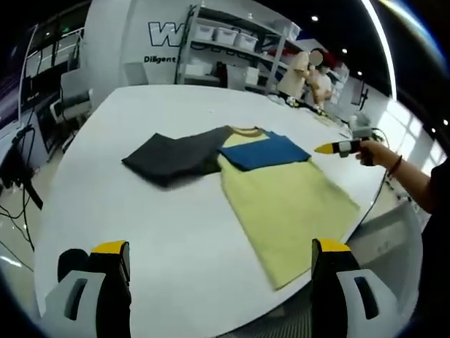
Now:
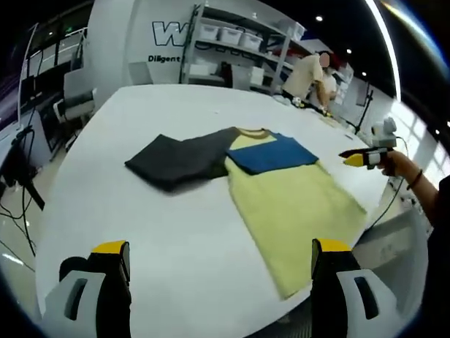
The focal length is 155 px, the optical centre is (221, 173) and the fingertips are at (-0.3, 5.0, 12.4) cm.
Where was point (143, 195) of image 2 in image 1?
[139, 192]
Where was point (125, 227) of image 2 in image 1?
[122, 224]
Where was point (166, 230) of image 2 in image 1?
[162, 224]
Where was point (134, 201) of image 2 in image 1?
[131, 196]
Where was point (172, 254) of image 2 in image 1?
[168, 248]
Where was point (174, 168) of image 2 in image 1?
[169, 164]
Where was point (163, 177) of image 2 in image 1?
[159, 172]
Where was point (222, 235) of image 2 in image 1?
[215, 228]
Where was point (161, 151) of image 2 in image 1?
[157, 149]
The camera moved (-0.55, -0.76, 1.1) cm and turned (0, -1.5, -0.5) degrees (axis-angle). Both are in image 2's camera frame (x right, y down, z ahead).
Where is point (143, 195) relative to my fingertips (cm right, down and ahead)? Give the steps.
In image 1: (139, 192)
Lens distortion: too large to triangulate
Depth by eye ≈ 22.8 cm
Right of the camera ≈ -12.8 cm
Down from the camera ≈ 3.6 cm
Offset = (right, down, depth) - fingertips = (-12.8, 3.6, 22.8) - (-0.3, 5.0, 12.4) = (-12.5, -1.4, 10.4) cm
Between the fingers? no
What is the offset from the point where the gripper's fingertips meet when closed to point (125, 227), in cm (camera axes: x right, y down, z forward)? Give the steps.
In image 1: (122, 224)
Lens distortion: too large to triangulate
Depth by eye ≈ 18.0 cm
Right of the camera ≈ -13.8 cm
Down from the camera ≈ 7.6 cm
Offset = (right, down, depth) - fingertips = (-13.8, 7.6, 18.0) - (-0.3, 5.0, 12.4) = (-13.5, 2.6, 5.6) cm
Between the fingers? no
